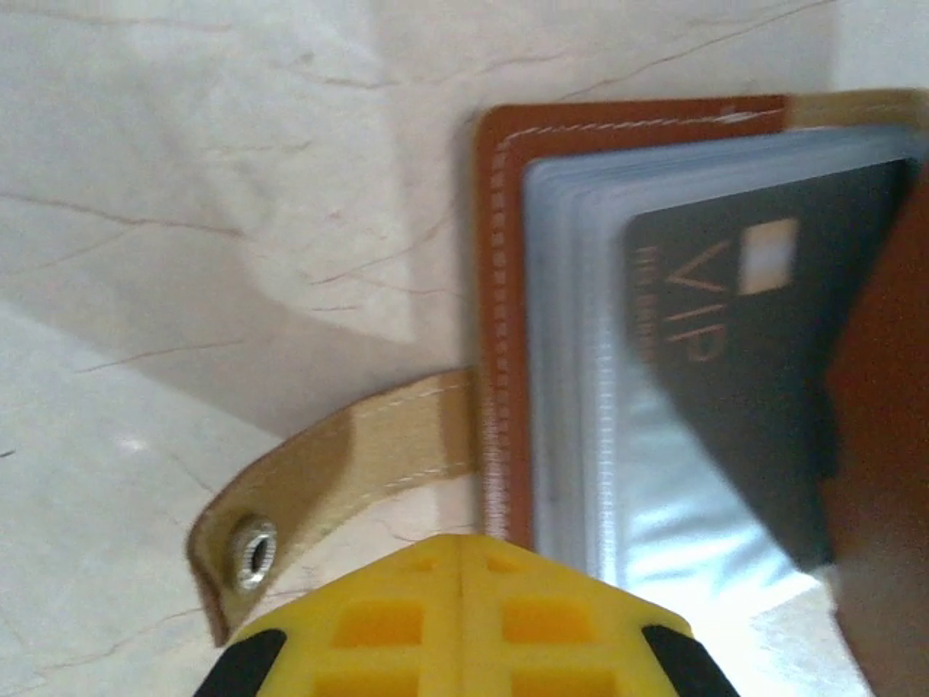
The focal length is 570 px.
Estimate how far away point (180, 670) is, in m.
0.106
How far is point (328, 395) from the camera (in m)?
0.096
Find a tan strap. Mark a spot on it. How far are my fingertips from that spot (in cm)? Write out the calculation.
Where the fingertips would meet: at (461, 566), depth ~ 9.3 cm
Tan strap: at (401, 439), depth ~ 10.1 cm
Forward = object depth - fingertip depth = 10.1 - 9.3 = 0.8 cm
Right of the fingertips ~ -1.0 cm
Down from the fingertips ~ -1.9 cm
Total distance = sqrt(forward**2 + right**2 + down**2) = sqrt(0.8**2 + (-1.0)**2 + (-1.9)**2) = 2.3 cm
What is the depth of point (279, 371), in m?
0.092
